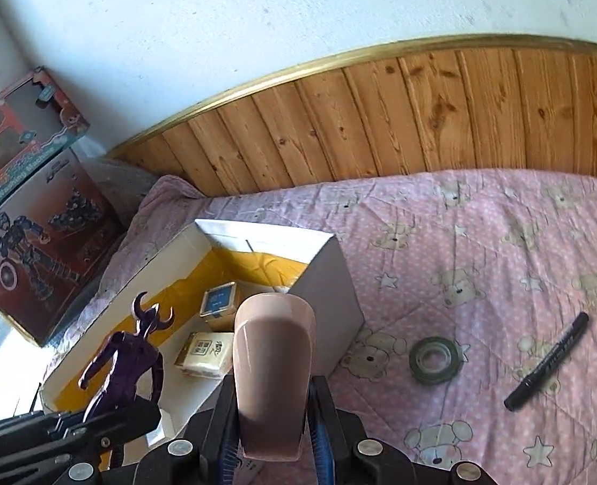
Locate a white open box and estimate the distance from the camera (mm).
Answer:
(330,280), 284 mm

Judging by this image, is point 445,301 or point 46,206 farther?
point 46,206

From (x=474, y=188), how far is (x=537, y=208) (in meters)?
0.105

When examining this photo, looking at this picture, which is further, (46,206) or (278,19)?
(46,206)

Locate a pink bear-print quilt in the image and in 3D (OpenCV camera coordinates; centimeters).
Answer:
(515, 237), at (27.3, -1.9, 35.2)

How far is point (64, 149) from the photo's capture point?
0.716 m

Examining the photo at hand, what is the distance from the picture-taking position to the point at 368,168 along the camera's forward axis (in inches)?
23.15

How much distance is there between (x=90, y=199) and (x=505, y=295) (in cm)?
95.8

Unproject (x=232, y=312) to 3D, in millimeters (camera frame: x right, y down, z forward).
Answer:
(-76, 81, 371)

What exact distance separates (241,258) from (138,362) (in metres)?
0.266

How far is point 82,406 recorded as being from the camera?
1.002 ft

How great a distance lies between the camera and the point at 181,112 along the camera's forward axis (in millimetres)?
657

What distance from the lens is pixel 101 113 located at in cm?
72.9

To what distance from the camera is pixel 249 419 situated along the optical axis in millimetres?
90

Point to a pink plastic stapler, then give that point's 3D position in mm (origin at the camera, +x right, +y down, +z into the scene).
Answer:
(272, 365), at (-7, 35, 89)

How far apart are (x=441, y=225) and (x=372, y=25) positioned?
31.8cm

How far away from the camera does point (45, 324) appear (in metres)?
0.618

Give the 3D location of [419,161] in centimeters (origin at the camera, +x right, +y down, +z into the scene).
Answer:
(20.9, -14.7, 53.7)

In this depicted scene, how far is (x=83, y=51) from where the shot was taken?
0.597 m

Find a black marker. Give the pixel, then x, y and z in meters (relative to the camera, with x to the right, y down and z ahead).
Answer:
[548, 360], at (0.226, 0.090, 0.217)

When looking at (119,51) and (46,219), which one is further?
(46,219)
